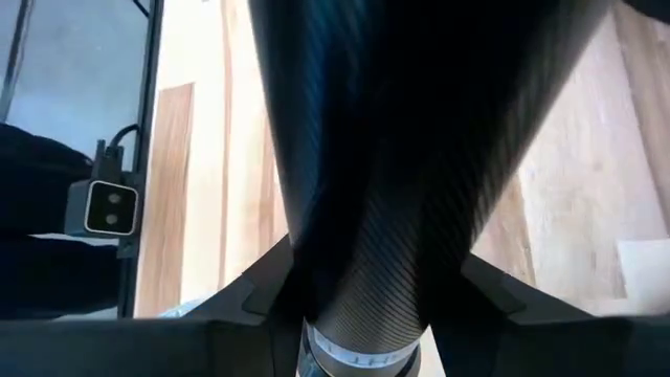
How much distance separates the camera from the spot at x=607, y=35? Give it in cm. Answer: About 22.0 centimetres.
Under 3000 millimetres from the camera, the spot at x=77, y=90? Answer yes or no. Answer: yes
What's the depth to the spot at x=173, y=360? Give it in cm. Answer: Approximately 3.6 centimetres.
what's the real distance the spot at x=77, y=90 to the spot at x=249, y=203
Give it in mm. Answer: That's roughly 2023 millimetres.
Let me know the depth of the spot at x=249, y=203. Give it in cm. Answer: About 28.0 centimetres.
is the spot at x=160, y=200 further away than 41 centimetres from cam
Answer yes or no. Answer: no
